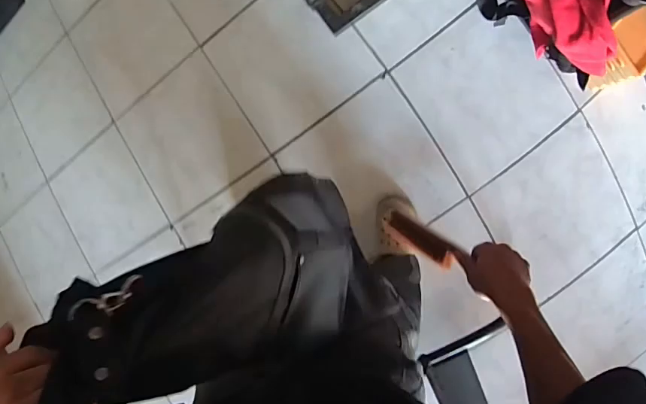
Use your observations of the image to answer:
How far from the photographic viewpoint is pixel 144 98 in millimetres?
1333

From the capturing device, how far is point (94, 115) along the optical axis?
1.38 meters

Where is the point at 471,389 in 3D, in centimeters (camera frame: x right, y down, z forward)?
(39.8, 47.1, 105.7)

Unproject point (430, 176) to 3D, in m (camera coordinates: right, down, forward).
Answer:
(0.292, -0.060, 1.218)

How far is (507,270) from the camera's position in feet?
1.75

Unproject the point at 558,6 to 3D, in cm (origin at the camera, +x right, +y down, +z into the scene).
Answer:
(47.3, -32.6, 74.0)

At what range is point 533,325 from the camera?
18.45 inches

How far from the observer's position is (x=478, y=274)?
1.852 ft

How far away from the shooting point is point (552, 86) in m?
1.09

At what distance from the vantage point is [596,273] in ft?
3.71

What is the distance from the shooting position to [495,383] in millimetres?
1039

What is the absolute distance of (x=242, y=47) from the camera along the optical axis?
1.25 m
